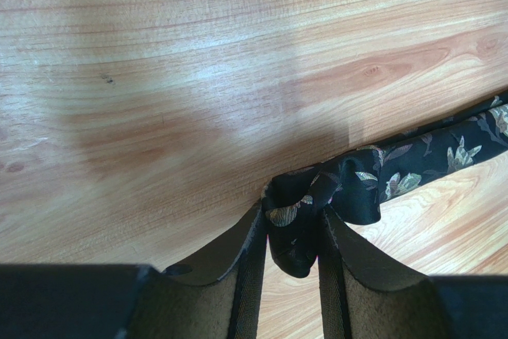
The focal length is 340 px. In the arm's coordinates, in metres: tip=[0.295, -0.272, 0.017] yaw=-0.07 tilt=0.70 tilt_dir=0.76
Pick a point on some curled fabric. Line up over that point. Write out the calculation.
Curled fabric: at (376, 172)
Where the gripper would land: (281, 197)
Gap right in the picture: about 0.038 m
Gap up in the picture: about 0.012 m
Picture right, in the arm's axes = (cos(yaw), sin(yaw)) = (cos(-0.07), sin(-0.07)) = (0.998, -0.070)
Picture up, in the arm's axes = (-sin(yaw), cos(yaw)) = (0.070, 0.998)
Move = gap right * picture right + gap up * picture up = 0.038 * (0.998, -0.070) + 0.012 * (0.070, 0.998) = (0.039, 0.009) m
Goal = tip + move = (0.295, -0.272) + (0.039, 0.009) = (0.334, -0.263) m
Distance to move = sqrt(0.039^2 + 0.009^2) = 0.040 m
Already lined up (within 0.02 m)? 0.040 >= 0.02, so no
